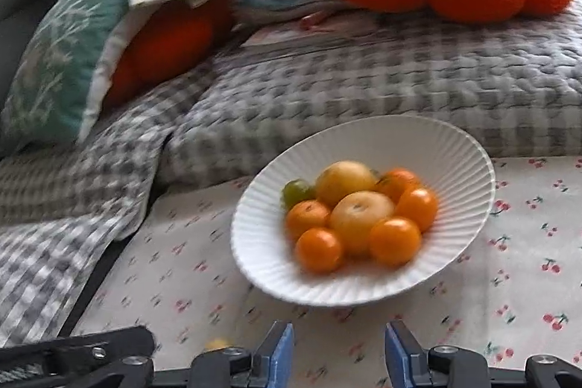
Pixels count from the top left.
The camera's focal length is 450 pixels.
**Question:** From the point of view of a person staring straight into this camera, is the white plate at pixel column 452, row 164 toward their left or right?
**Answer:** Left

**Question:** To keep the part of the white plate at pixel column 452, row 164 in view, which half of the photo should you cover, the right or left?
**Answer:** Left

